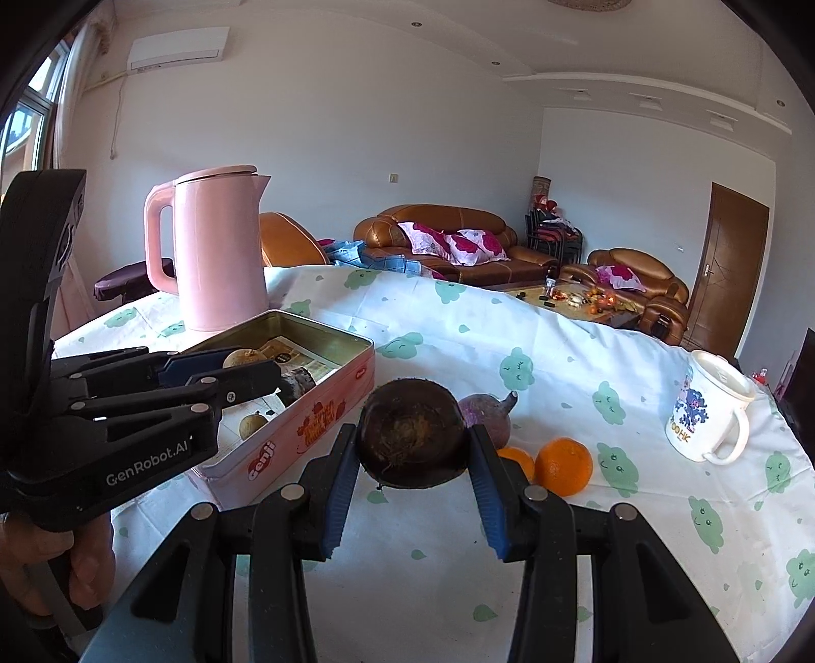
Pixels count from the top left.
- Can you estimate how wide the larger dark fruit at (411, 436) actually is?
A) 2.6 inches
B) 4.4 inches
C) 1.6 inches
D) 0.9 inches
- C) 1.6 inches
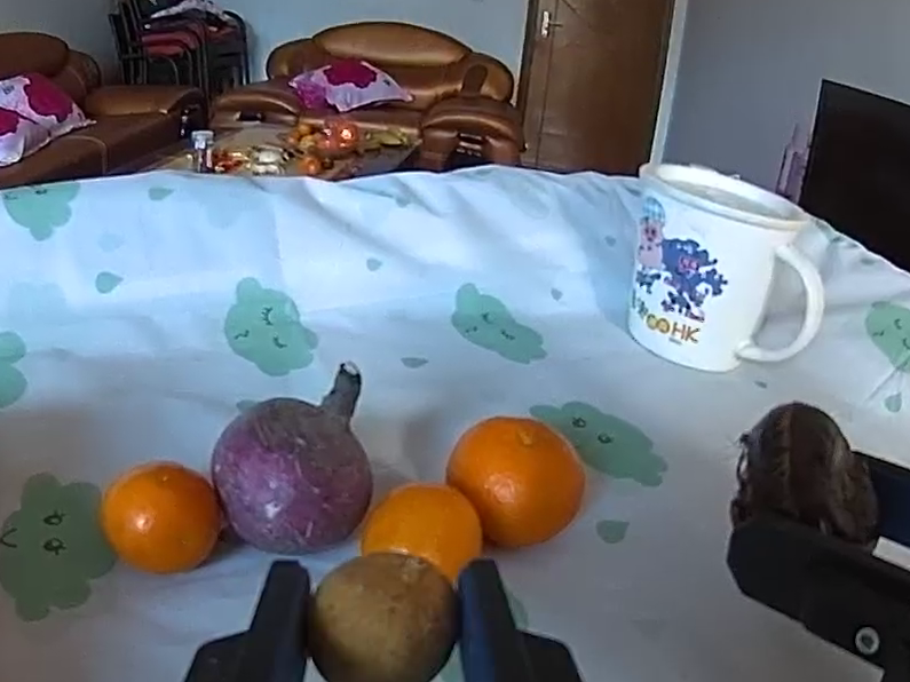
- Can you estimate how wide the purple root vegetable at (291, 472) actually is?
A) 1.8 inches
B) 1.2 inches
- A) 1.8 inches
